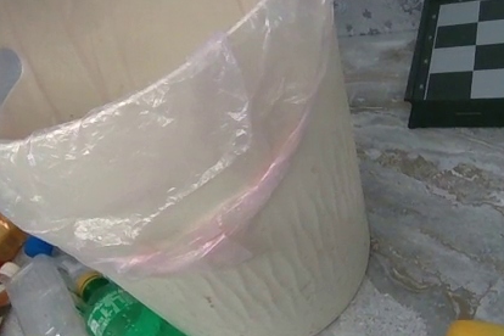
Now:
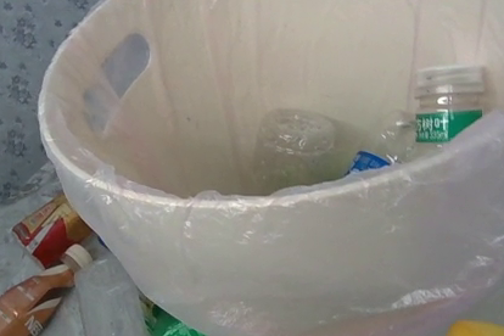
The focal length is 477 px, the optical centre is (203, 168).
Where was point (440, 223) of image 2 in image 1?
[198, 111]
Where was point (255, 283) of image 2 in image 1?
[94, 191]
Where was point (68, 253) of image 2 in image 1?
[1, 272]
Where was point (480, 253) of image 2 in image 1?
[233, 127]
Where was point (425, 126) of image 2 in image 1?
hidden
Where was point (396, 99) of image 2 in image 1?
hidden
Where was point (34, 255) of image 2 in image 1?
out of view
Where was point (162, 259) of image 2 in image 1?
[22, 192]
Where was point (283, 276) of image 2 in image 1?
[110, 180]
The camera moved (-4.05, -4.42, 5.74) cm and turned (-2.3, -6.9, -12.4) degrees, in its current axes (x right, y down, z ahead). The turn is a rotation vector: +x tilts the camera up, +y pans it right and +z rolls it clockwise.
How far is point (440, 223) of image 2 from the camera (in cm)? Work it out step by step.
In image 1: (198, 111)
Lens distortion: small
Corrected for the turn = (198, 111) rotated by (2.3, 6.9, 12.4) degrees = (270, 98)
Disparity in x = 270 - 440 = -170 px
Pixels from centre = 270 - 203 = 67 px
Depth = (focal length · move right - pixels from centre · move ahead) / disparity = (477 · (-4.05) - 67 · 5.74) / (-170) = (-1931.85 - 384.58) / (-170) = -2316.43 / (-170) = 13.6 cm
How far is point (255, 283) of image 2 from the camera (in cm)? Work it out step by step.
In image 1: (94, 191)
Lens distortion: small
Corrected for the turn = (94, 191) rotated by (2.3, 6.9, 12.4) degrees = (152, 154)
Disparity in y = 154 - 283 = -129 px
Pixels from centre = 154 - 168 = -14 px
Depth = (focal length · move down - pixels from centre · move ahead) / disparity = (477 · (-4.42) - (-14) · 5.74) / (-129) = (-2108.34 - (-80.36)) / (-129) = -2027.98 / (-129) = 15.7 cm
